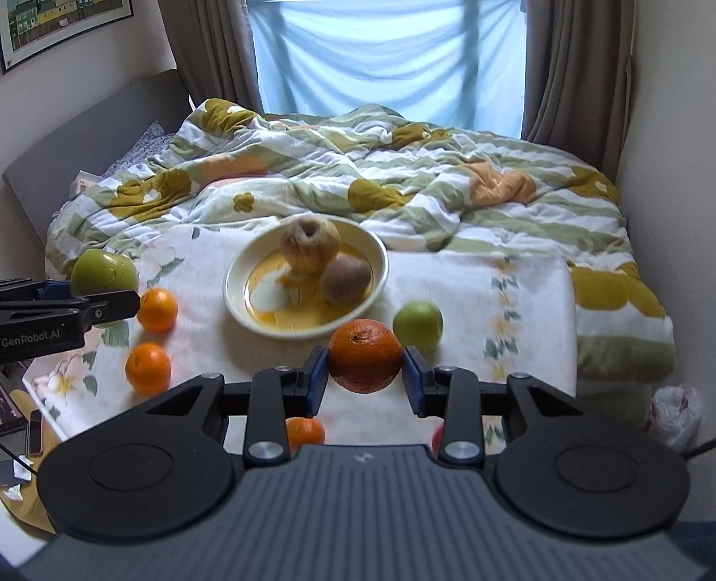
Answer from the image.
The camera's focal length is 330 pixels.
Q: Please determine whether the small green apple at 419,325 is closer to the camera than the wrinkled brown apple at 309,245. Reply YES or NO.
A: YES
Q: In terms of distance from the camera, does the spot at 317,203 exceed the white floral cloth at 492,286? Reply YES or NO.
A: YES
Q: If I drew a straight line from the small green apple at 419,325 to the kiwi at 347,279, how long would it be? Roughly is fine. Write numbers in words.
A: Ninety-two millimetres
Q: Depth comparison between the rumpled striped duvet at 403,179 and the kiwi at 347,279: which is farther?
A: The rumpled striped duvet
